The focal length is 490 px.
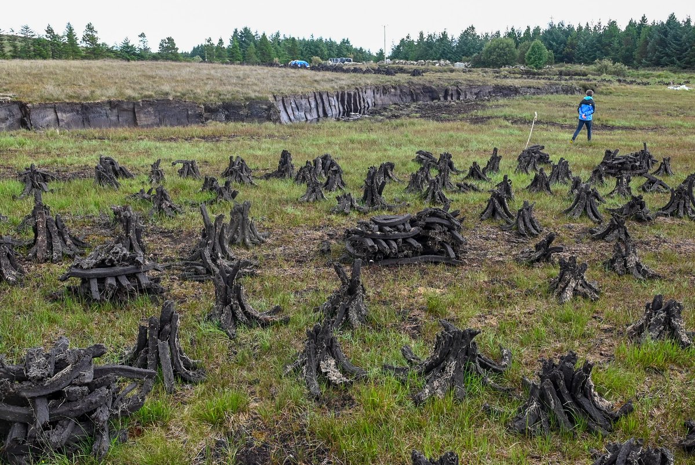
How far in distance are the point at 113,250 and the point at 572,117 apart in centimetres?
2720

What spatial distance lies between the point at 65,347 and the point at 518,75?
65872mm

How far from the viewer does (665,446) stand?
339 cm

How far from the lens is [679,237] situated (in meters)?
8.50

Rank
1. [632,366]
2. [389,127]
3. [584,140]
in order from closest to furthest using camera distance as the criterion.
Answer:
[632,366] → [584,140] → [389,127]

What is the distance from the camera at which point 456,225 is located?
7371 millimetres

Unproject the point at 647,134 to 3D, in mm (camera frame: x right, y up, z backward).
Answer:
(12961, 4212, -21344)

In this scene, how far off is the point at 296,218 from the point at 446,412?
606 cm

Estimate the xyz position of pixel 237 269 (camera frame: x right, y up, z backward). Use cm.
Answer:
(-111, -37, -500)

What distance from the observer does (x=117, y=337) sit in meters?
4.74

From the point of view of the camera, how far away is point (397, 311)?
5.60 metres

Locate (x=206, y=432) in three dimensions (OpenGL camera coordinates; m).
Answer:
(-1.00, -1.42, -3.50)

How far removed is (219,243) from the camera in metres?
6.97

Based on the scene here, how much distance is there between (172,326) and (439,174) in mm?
8761

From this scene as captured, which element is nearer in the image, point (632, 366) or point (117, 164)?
point (632, 366)

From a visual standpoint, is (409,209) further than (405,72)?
No

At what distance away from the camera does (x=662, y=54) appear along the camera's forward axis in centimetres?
7719

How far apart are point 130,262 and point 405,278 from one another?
134 inches

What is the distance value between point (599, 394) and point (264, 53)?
3092 inches

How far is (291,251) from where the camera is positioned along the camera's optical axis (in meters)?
7.64

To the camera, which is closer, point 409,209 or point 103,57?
point 409,209

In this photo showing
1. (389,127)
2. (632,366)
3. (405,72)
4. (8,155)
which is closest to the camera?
(632,366)

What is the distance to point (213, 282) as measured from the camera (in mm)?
5773
